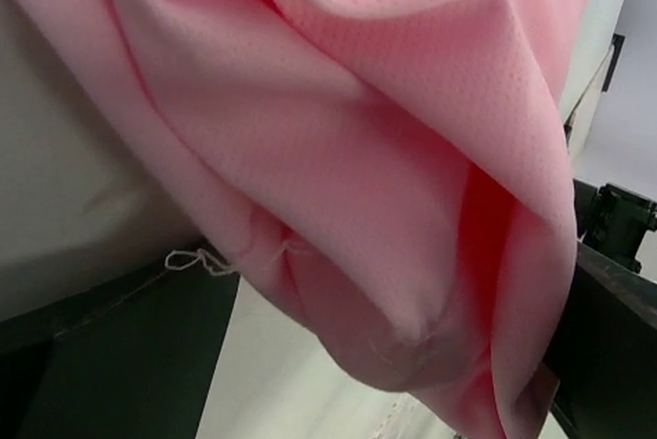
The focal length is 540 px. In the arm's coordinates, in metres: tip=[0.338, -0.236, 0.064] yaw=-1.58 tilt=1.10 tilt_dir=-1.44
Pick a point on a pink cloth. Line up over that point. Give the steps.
Pink cloth: pixel (321, 29)
Going straight down, the gripper lands at: (284, 199)
Gap right in the picture ≈ -0.025 m (measured parallel to the ground, though from here the point appears right of the landing spot)
Gap up in the picture ≈ 0.077 m
Picture right, in the arm's axes = (cos(yaw), sin(yaw)) = (cos(-1.58), sin(-1.58)) = (-0.009, -1.000)
Picture up, in the arm's axes = (-sin(yaw), cos(yaw)) = (1.000, -0.009)
Move = gap right × picture right + gap up × picture up = -0.025 × (-0.009, -1.000) + 0.077 × (1.000, -0.009) = (0.077, 0.024) m
Target = tip + move = (0.338, -0.236) + (0.077, 0.024) = (0.415, -0.212) m
Distance to move = √(0.077² + 0.024²) = 0.081 m
Lined up before the move (within 0.02 m)? 0.081 ≥ 0.02, so no
